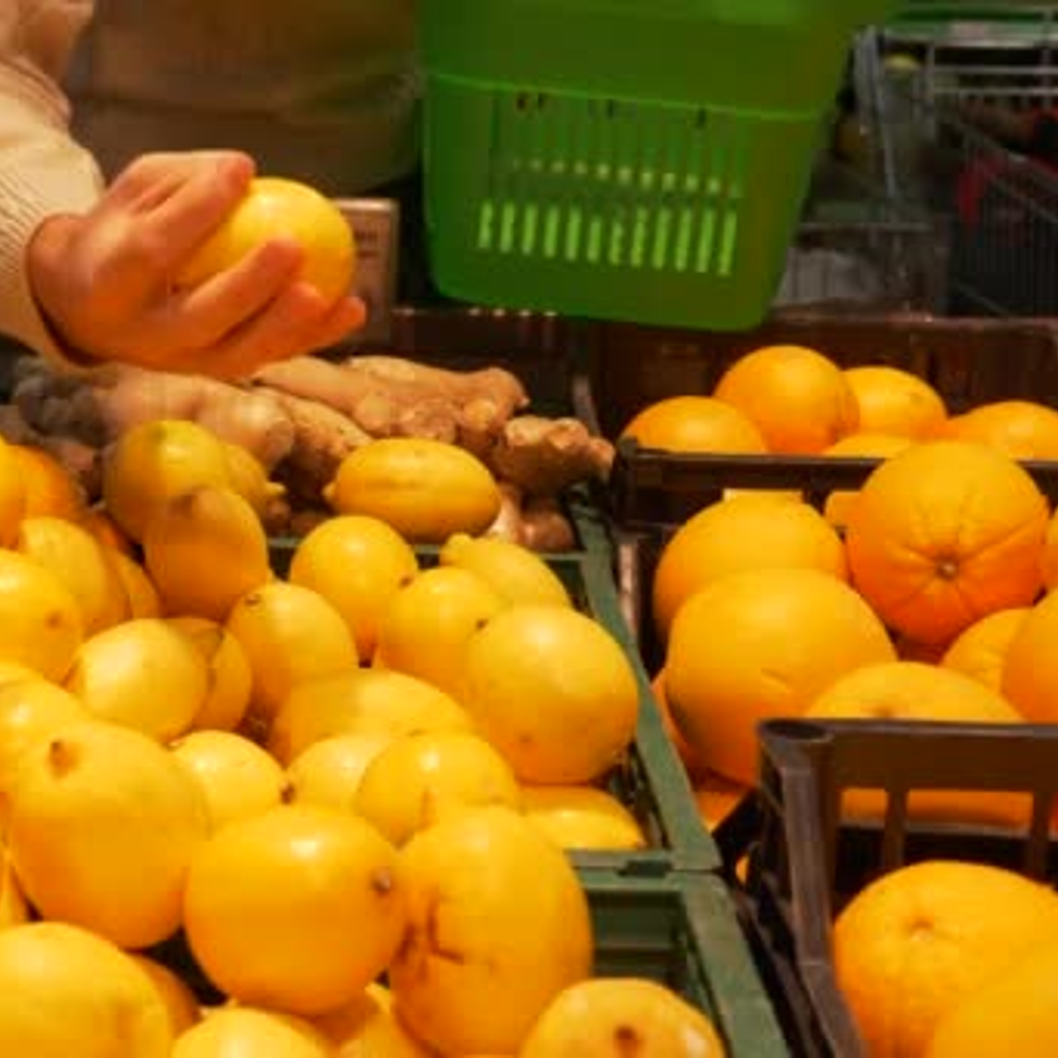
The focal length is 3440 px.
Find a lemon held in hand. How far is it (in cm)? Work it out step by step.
Location: (279, 224)
Opposite edges: (205, 239), (351, 236)
Size in pixels = sqrt((351 - 205)^2 + (239 - 236)^2) = 146 px
Physical size ≈ 5.3 cm
Distance from the camera = focal length * physical size / size in pixels = 3440 * 5.3 / 146 = 124.9 cm
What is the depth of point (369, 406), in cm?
149.2
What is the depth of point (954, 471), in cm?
133.8
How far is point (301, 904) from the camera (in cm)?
99.8
